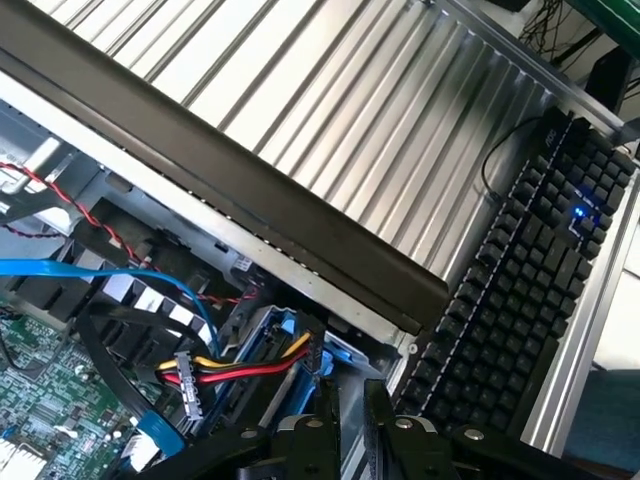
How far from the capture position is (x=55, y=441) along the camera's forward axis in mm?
276

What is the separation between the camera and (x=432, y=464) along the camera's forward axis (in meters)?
0.08

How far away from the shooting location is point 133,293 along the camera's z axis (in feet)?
0.77

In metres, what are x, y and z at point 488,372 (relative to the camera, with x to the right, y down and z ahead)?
(0.157, 0.119, 0.363)

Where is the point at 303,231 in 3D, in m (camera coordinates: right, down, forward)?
(-0.008, -0.006, 0.192)

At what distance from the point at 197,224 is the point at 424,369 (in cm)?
25.0

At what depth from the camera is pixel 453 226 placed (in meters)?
0.41

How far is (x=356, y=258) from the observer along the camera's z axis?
19.6 cm

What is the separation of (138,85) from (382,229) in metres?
0.26

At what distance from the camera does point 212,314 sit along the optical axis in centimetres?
23.8

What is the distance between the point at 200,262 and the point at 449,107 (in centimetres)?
34.2

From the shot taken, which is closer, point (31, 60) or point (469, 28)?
point (31, 60)

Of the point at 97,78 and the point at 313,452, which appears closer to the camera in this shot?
the point at 313,452

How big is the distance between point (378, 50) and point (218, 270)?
1.068 ft

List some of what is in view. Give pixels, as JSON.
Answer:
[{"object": "disk", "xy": [291, 388]}]

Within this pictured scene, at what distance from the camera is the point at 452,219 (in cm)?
41.6

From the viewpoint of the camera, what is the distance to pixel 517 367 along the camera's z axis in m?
0.37

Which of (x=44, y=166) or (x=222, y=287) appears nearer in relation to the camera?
(x=44, y=166)
